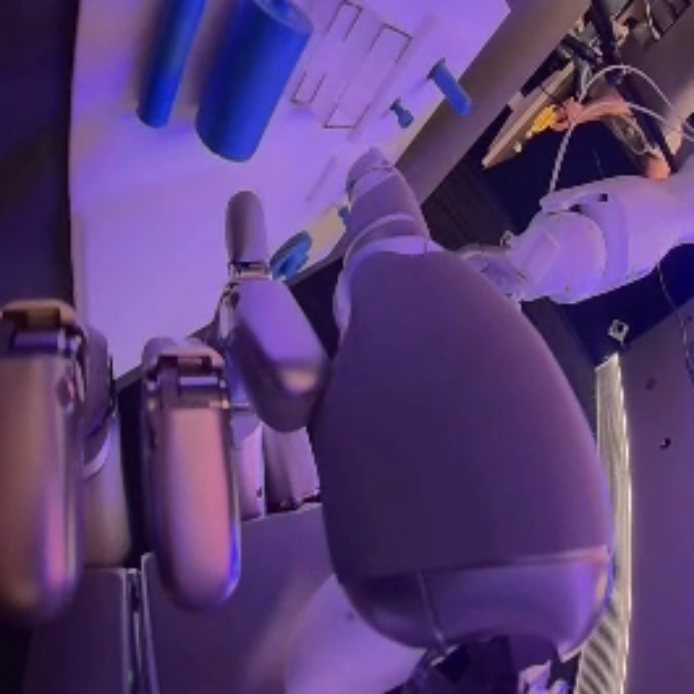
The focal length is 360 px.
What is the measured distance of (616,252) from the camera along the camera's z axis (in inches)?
13.53

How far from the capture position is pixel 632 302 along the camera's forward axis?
2552mm

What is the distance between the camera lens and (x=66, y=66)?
81 mm

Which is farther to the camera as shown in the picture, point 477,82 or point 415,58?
point 477,82

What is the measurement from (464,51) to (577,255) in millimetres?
212

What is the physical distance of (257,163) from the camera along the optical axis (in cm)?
21.6

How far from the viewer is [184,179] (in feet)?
0.58

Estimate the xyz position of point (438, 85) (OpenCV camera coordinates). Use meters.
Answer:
(0.082, -0.178, 0.265)

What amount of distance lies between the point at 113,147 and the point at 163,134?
0.083 ft

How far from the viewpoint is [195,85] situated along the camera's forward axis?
13.0 centimetres

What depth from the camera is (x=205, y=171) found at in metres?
0.18

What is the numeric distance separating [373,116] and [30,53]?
0.805 ft

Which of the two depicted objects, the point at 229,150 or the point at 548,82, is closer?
the point at 229,150

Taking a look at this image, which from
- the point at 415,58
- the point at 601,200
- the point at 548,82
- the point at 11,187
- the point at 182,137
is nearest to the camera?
the point at 11,187

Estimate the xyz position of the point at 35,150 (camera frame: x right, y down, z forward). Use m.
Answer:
(-0.119, -0.058, 0.093)

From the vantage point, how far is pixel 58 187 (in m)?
0.11

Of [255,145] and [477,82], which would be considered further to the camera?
[477,82]

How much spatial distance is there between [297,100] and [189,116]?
0.198 feet

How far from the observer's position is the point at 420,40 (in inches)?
8.49

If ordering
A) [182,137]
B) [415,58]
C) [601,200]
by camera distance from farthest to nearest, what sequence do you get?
[601,200], [415,58], [182,137]

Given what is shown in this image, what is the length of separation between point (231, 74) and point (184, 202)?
96 mm

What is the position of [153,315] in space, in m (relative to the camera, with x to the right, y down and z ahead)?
(-0.167, -0.019, 0.275)

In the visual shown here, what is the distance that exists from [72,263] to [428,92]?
0.32m
